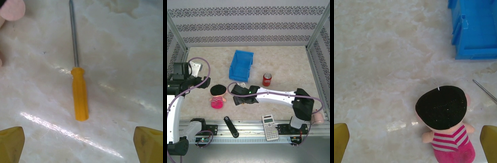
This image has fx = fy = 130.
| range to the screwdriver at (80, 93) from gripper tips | 81 millimeters |
